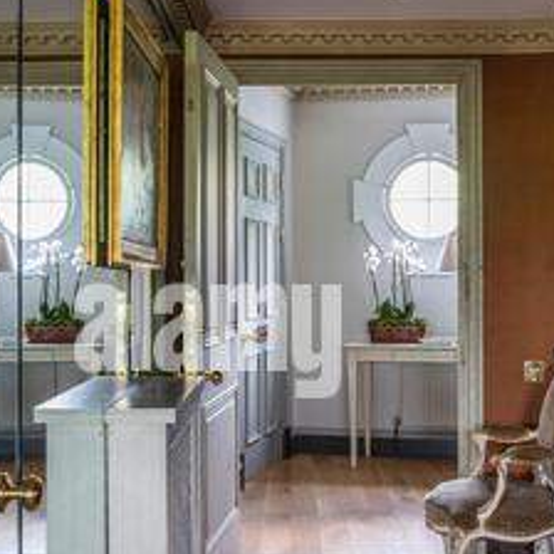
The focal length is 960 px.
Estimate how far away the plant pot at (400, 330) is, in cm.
655.1
